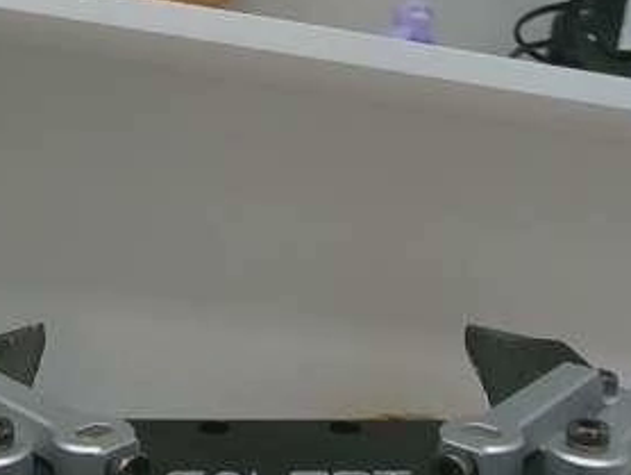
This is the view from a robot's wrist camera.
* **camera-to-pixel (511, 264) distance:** 78.2 cm.
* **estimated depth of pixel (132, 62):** 66.8 cm.
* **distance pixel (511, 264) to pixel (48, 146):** 39.9 cm.
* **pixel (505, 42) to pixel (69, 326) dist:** 43.3 cm.
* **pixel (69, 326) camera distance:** 70.0 cm.
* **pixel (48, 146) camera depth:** 68.0 cm.
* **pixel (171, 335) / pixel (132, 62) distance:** 22.1 cm.
